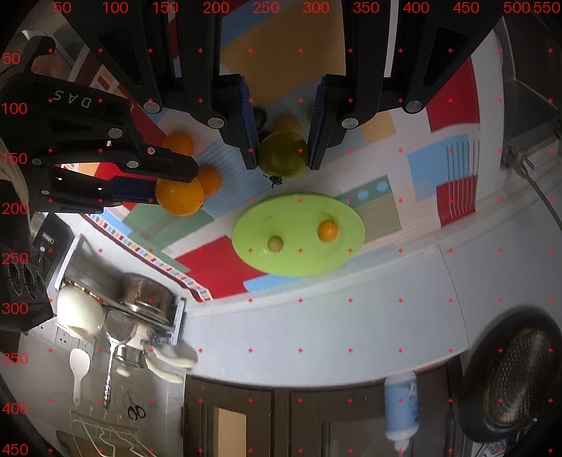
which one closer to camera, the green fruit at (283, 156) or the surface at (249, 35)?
green fruit at (283, 156)
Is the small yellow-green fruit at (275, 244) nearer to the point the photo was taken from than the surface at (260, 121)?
no
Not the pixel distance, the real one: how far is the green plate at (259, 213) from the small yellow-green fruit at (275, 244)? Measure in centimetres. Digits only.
6.6
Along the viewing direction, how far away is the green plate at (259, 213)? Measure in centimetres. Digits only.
30.8
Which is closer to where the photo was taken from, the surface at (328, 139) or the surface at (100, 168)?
surface at (328, 139)
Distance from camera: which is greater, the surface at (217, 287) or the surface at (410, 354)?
surface at (217, 287)
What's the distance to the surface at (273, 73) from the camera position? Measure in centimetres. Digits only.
17.8
